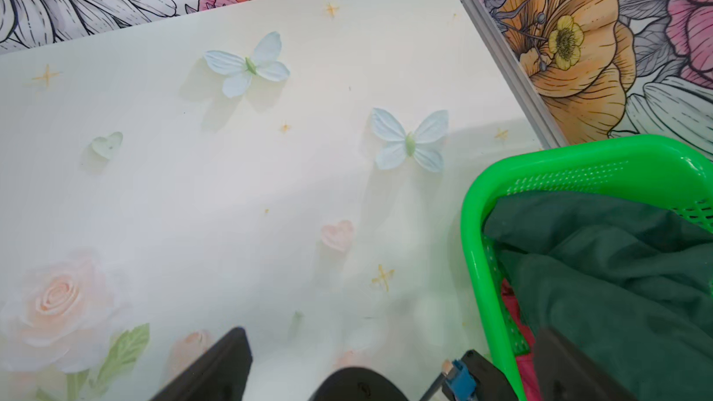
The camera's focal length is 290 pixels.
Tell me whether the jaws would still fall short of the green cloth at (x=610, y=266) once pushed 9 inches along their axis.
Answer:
No
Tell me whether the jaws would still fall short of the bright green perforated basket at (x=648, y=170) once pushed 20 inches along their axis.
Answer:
No
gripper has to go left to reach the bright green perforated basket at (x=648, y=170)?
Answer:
No
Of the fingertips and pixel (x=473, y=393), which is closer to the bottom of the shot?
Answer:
Pixel (x=473, y=393)
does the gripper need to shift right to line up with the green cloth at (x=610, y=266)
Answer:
Yes
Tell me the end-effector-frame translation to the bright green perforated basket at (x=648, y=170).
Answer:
Right: 10.3 inches, down: 1.8 inches and forward: 8.2 inches
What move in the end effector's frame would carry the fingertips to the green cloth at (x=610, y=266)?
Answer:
Right: 7.3 inches, down: 3.6 inches and forward: 5.1 inches
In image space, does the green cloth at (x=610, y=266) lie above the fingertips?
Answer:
Yes
